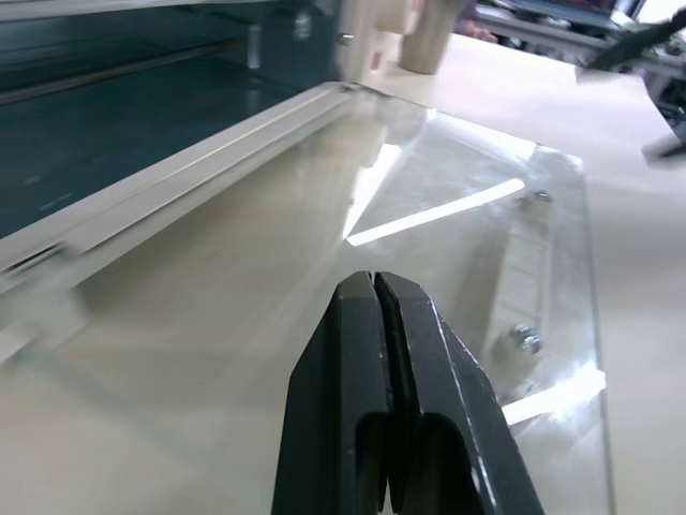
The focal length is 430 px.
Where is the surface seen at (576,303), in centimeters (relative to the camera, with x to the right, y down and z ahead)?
(11.4, 2.2, 20.5)

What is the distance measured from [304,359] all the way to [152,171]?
0.422 feet

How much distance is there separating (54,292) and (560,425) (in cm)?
17.8

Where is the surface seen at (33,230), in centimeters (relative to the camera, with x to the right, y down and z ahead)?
(-9.5, -0.9, 12.8)

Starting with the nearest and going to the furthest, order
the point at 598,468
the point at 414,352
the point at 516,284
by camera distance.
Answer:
the point at 414,352, the point at 598,468, the point at 516,284

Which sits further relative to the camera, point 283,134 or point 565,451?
point 283,134

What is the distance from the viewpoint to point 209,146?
195 millimetres

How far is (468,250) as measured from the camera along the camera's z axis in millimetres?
222

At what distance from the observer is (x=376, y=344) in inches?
2.58

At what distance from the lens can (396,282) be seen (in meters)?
0.082

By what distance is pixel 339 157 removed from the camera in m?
0.284

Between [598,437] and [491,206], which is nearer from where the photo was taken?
[598,437]

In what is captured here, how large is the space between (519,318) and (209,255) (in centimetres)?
14.2

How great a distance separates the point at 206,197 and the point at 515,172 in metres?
0.224

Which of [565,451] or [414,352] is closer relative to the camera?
[414,352]

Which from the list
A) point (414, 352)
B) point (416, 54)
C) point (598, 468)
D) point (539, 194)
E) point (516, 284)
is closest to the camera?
point (414, 352)

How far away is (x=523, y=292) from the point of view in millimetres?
202

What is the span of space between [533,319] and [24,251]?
192 millimetres

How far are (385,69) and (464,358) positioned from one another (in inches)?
19.72

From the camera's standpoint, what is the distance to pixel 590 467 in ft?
0.472

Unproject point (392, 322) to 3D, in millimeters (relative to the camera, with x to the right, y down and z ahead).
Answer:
(8, 11, 71)

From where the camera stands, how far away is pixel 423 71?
519mm

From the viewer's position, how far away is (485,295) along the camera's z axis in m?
0.195
